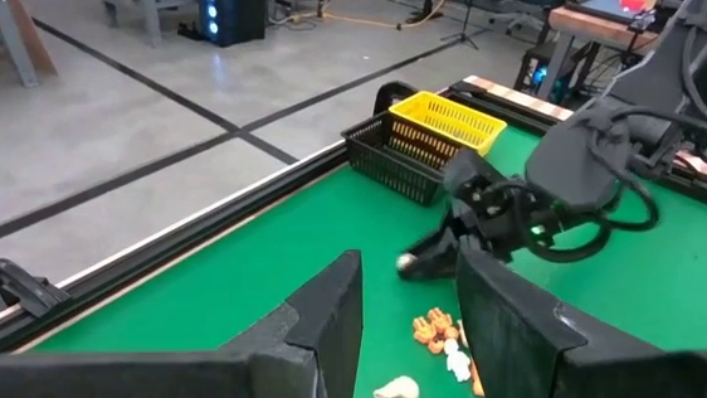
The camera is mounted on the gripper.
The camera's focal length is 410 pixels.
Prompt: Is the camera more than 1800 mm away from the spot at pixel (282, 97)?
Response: Yes

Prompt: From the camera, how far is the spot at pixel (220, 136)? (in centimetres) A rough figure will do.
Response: Approximately 211 cm.

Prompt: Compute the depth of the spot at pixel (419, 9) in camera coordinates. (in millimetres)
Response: It's about 4392 mm away.

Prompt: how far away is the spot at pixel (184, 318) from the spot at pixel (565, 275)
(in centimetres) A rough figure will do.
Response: 39 cm

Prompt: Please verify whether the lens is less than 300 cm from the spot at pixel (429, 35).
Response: No

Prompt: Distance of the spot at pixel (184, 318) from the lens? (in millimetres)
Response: It's about 357 mm away.

